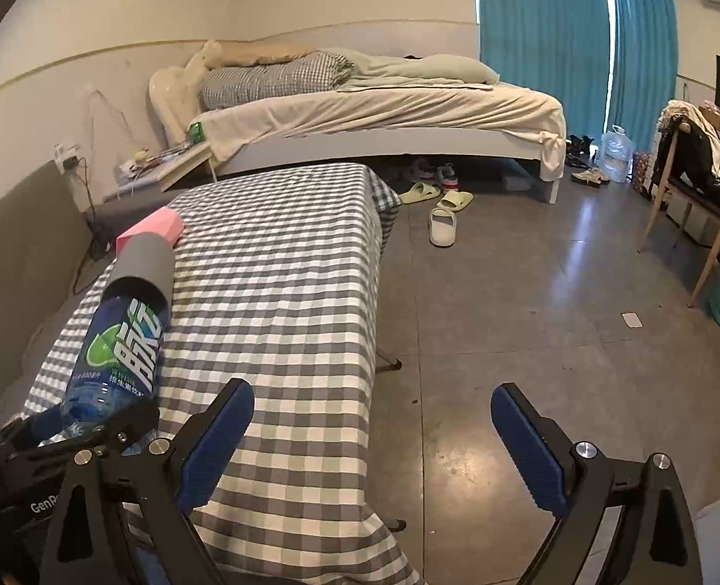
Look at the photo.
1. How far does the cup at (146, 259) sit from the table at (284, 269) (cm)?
The direct distance between the table at (284, 269) and the cup at (146, 259) works out to 14.0 centimetres.
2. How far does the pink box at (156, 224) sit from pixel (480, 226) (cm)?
The direct distance between pixel (480, 226) and the pink box at (156, 224) works out to 131.1 centimetres.
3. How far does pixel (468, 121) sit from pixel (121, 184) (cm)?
The direct distance between pixel (121, 184) and pixel (468, 121) works out to 161.8 centimetres.
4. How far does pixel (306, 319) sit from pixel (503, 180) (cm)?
The direct distance between pixel (503, 180) and pixel (306, 319) works out to 175.6 centimetres.
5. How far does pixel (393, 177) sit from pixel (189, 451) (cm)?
The direct distance between pixel (189, 451) and pixel (393, 177) works out to 185.2 centimetres.
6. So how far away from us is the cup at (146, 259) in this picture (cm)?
Measured from the camera, the cup at (146, 259) is 23.7 centimetres away.
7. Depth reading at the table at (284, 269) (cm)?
Looking through the camera, the table at (284, 269) is about 30.1 centimetres away.
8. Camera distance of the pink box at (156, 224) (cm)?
The distance between the lens and the pink box at (156, 224) is 32.8 centimetres.
